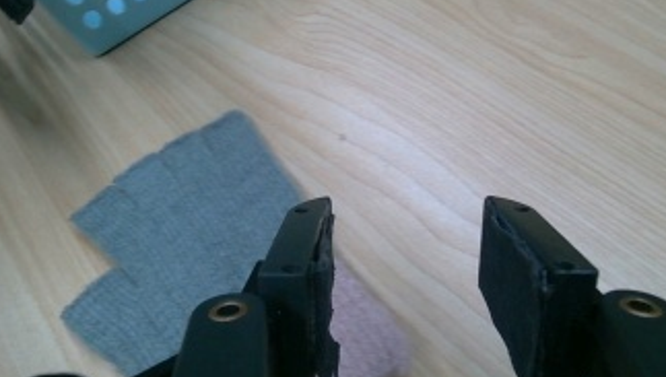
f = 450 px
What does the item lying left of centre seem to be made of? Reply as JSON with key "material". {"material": "knitted fabric"}
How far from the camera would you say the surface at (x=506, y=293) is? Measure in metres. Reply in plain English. Roughly 0.084 meters from the viewpoint.
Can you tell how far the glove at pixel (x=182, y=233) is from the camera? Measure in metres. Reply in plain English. It's 0.207 meters away.
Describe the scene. A grey-blue fingerless knitted glove with a pinkish-purple section lies on a pale wood-grain surface. Part of a light blue container with round holes shows at the top left. Two black gripper fingers reach in from the bottom.
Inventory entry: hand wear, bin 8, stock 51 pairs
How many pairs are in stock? 51 pairs
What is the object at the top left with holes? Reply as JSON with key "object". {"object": "light blue basket"}
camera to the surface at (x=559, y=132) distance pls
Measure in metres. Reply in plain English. Around 0.202 meters.
